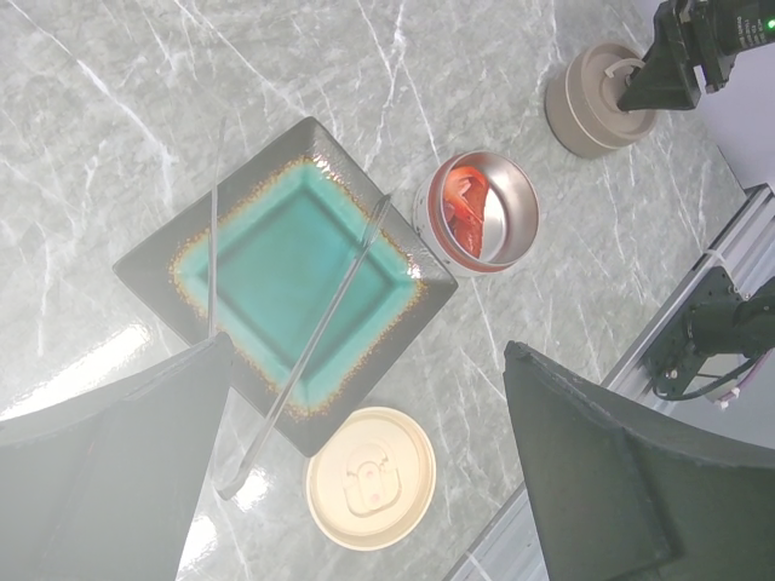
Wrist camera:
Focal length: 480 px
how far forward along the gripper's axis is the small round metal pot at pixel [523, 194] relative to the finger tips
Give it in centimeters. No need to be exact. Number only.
29
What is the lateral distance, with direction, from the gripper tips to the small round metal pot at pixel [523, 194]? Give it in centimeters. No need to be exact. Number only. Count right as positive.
+14
